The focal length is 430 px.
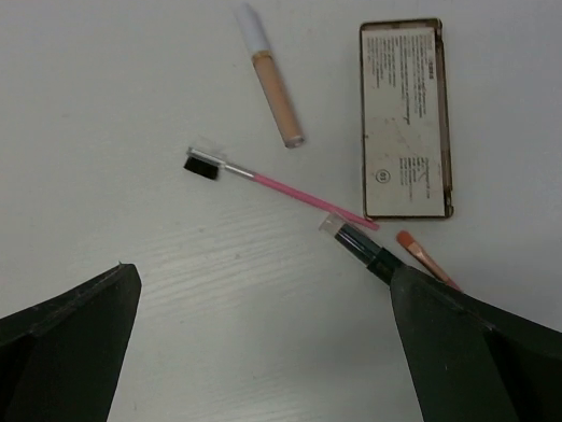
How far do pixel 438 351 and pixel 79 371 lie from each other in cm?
8.9

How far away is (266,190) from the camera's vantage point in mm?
275

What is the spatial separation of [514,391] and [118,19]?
0.33m

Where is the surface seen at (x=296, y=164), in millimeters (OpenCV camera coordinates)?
(10, -30, 275)

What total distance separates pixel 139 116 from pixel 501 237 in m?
0.25

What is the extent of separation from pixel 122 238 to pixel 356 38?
0.674ft

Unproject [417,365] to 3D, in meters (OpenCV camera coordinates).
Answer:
(0.039, 0.045, 0.123)

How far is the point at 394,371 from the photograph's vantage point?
0.25m

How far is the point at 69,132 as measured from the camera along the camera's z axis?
0.29 metres

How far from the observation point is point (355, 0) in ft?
0.94

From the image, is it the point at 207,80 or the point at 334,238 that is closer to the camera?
the point at 334,238

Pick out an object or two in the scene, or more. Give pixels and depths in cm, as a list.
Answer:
- thin pink-handled brush [287, 190]: 27.1 cm
- white counter [137, 67]: 29.6 cm

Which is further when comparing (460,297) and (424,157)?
(424,157)

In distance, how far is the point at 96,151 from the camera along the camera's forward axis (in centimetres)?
29.0

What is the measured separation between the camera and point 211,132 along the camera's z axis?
284mm

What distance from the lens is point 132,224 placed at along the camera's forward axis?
280 mm

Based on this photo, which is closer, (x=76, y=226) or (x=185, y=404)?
(x=185, y=404)

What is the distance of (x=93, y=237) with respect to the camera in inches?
11.07
